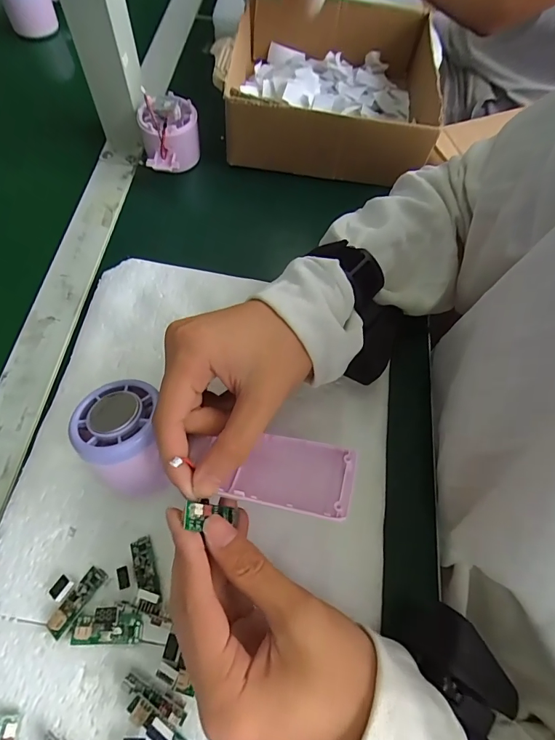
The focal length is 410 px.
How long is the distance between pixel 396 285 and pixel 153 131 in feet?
0.87

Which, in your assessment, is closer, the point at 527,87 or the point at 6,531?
the point at 6,531

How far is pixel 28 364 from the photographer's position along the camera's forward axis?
320 mm

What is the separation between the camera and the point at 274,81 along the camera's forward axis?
0.44m

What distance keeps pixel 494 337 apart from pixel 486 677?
18.4 cm

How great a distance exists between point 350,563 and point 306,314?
6.55 inches

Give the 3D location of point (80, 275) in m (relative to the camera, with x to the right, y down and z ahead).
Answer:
(-0.175, -0.085, 0.359)

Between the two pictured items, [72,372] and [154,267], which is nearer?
[72,372]

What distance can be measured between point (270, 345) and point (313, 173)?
271 mm

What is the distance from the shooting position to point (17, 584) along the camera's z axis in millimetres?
253

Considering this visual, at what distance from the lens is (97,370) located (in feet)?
1.04

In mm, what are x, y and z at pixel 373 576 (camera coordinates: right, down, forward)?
(62, 134, 275)

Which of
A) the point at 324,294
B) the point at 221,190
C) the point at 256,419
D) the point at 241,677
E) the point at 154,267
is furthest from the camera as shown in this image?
the point at 221,190

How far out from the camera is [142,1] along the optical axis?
603 millimetres

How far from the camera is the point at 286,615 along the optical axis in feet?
0.65

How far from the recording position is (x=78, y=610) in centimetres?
24.7

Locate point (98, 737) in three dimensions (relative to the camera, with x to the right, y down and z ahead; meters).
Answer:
(-0.097, 0.199, 0.228)

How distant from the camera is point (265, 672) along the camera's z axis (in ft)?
0.61

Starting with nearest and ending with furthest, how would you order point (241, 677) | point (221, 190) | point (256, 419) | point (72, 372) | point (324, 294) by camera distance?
1. point (241, 677)
2. point (256, 419)
3. point (324, 294)
4. point (72, 372)
5. point (221, 190)

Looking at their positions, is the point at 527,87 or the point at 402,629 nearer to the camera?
the point at 402,629

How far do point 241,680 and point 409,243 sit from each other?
0.907 ft

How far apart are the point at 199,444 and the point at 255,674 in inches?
4.44

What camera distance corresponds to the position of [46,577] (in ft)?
0.84
